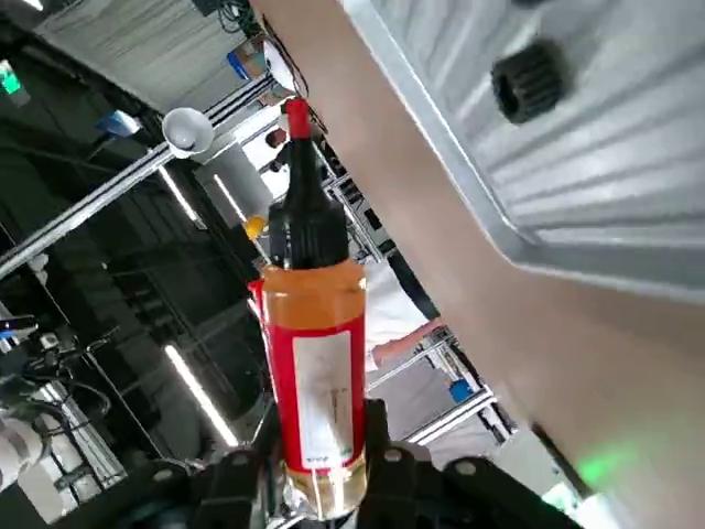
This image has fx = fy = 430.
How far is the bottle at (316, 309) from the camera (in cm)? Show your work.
Physical size ≈ 2.9 cm
Edges: (260, 310), (364, 309)
Apparent size = sqrt((364 - 260)^2 + (310 - 309)^2) = 104 px
Depth = focal length * physical size / apparent size = 430 * 2.9 / 104 = 12.0 cm
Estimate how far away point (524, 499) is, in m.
0.089
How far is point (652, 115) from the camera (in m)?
0.102
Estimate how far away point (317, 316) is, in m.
0.113
